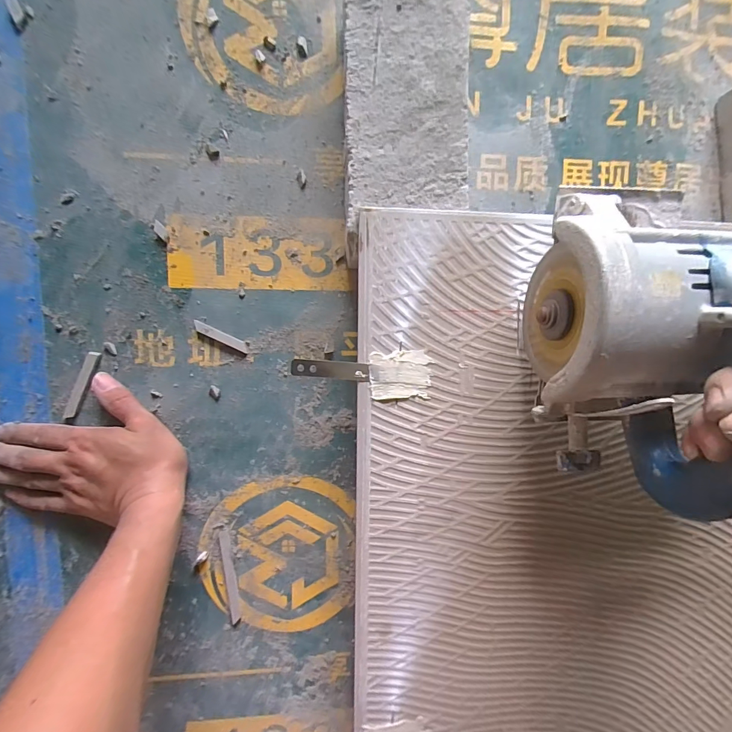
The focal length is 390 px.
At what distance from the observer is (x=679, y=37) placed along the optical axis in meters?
0.399

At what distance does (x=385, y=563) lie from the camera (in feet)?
1.078

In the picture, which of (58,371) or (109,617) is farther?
(58,371)

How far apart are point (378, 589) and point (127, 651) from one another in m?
0.187

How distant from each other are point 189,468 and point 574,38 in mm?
542

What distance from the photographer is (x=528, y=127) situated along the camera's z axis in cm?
38.9

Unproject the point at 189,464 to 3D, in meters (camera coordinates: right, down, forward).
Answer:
(-0.165, 0.094, 0.359)

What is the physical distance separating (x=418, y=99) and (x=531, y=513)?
36.1cm

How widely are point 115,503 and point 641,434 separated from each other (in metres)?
0.408

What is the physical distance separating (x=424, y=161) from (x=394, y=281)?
0.103 m

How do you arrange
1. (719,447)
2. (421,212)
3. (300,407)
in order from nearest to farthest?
(719,447)
(421,212)
(300,407)

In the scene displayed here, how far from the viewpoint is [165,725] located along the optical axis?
0.363 m

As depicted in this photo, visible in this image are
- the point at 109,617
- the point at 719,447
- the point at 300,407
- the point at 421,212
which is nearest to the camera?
the point at 719,447

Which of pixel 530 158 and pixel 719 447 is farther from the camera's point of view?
pixel 530 158

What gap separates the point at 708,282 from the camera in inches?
8.72

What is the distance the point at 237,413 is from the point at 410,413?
0.163 meters

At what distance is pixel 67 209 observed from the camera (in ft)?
1.149

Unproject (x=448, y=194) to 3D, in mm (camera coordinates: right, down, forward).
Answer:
(69, -141, 337)

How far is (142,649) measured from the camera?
23.8cm

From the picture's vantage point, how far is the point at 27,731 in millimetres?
172

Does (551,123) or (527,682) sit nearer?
(527,682)

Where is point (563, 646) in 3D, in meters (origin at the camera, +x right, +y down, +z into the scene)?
(0.180, 0.257, 0.344)

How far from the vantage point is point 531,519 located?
0.340 meters
